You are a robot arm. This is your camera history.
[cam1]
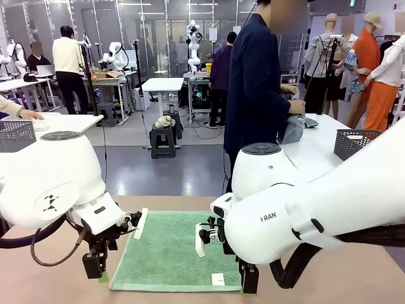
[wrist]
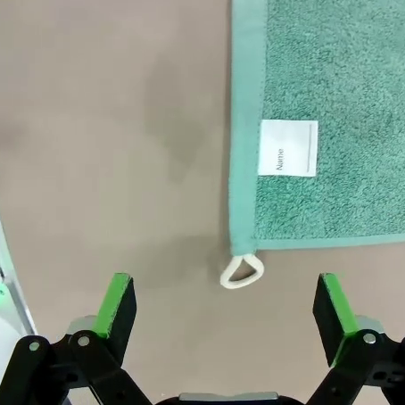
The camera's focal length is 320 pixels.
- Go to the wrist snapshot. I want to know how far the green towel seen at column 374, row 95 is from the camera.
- About 16.8 cm from the camera.
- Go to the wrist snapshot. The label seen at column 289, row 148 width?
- 3.3 cm, roughly.
